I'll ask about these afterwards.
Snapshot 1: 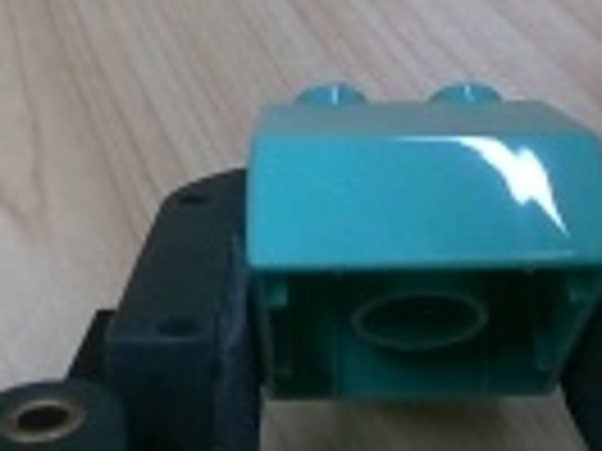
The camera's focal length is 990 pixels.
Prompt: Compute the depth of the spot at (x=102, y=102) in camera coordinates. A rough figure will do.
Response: about 6 inches

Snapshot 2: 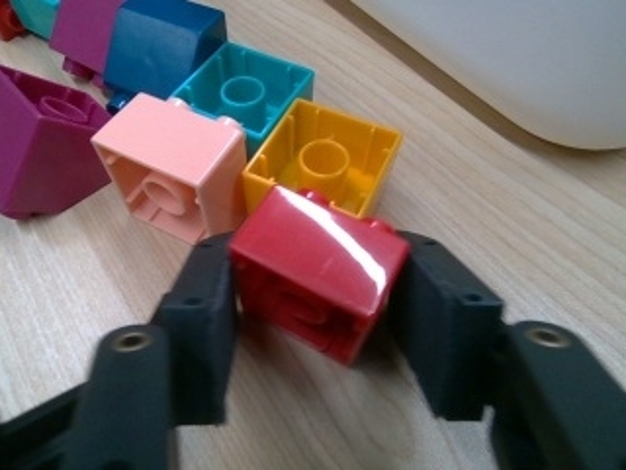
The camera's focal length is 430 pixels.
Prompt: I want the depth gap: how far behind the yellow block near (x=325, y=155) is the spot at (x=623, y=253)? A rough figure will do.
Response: about 1 inch

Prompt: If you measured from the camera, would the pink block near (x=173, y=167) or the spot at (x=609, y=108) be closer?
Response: the pink block near (x=173, y=167)

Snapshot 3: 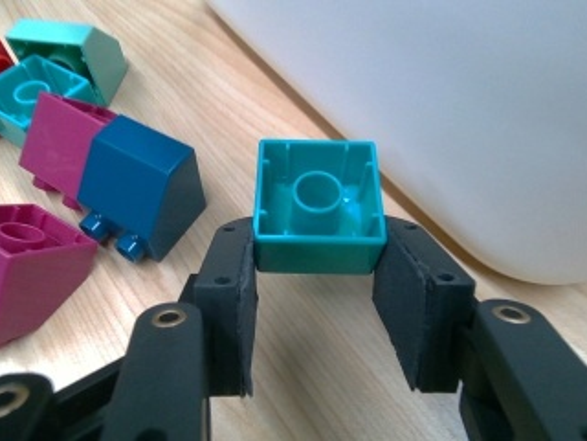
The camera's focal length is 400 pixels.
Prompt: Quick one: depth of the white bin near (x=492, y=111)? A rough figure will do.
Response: about 4 inches

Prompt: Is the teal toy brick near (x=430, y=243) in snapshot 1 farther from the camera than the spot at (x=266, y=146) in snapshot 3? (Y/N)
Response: N

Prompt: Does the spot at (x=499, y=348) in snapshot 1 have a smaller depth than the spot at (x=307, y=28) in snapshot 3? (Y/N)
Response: Y

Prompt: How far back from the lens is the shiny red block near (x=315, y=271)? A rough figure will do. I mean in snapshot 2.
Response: about 3 inches

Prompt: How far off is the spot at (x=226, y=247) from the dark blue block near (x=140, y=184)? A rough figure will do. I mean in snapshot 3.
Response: about 2 inches

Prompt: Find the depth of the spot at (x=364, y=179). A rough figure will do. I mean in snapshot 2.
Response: about 5 inches

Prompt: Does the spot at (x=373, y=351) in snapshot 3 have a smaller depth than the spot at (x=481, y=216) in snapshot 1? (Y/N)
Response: N

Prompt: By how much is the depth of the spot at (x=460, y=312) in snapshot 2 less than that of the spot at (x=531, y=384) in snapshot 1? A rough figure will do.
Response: 1 inch

